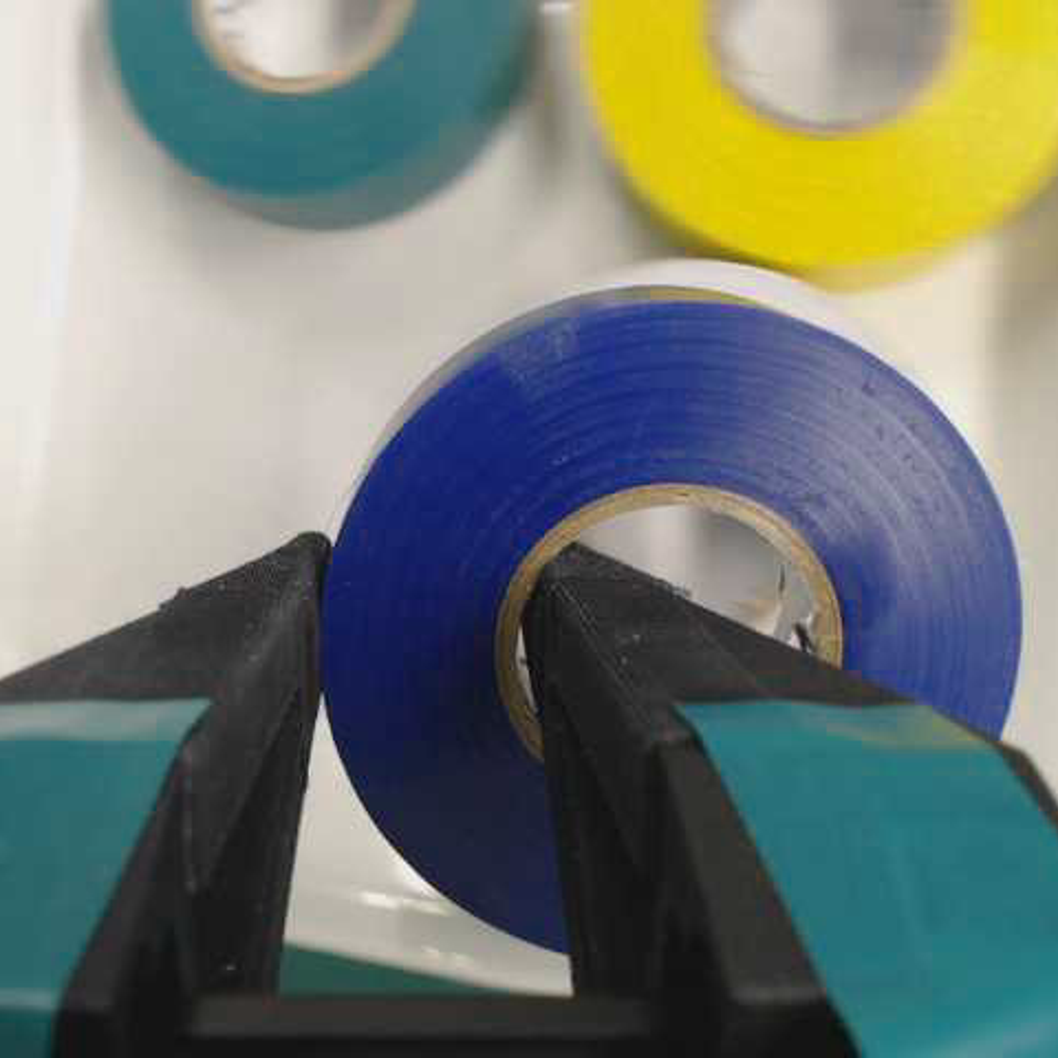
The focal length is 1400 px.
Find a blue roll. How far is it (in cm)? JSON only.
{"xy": [347, 153], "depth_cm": 22.3}
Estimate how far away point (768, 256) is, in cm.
20.2
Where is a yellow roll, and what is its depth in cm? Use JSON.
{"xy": [900, 186], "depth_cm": 19.7}
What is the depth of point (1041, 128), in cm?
19.4
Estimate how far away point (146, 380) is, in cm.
24.6
